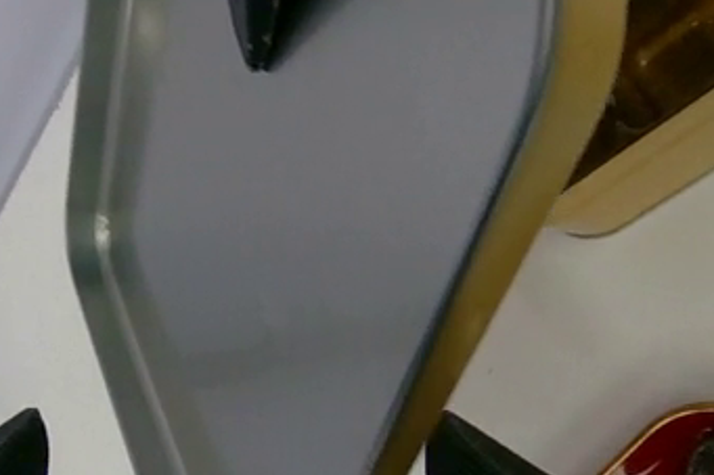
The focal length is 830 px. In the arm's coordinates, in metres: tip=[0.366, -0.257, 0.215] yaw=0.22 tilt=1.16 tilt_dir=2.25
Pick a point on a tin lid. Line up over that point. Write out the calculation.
Tin lid: pixel (302, 235)
Spot straight below the gripper: (307, 431)
Gap right in the picture ≈ 0.003 m
Gap up in the picture ≈ 0.037 m
Picture right, in the arm's axes = (cos(yaw), sin(yaw)) = (cos(0.22), sin(0.22)) = (0.976, 0.218)
Picture up, in the arm's axes = (-sin(yaw), cos(yaw)) = (-0.218, 0.976)
Move = gap right × picture right + gap up × picture up = 0.003 × (0.976, 0.218) + 0.037 × (-0.218, 0.976) = (-0.005, 0.037) m
Goal = tip + move = (0.366, -0.257) + (-0.005, 0.037) = (0.361, -0.220) m
Distance to move = √((-0.005)² + 0.037²) = 0.037 m
Lined up already (within 0.02 m)? 0.037 ≥ 0.02, so no
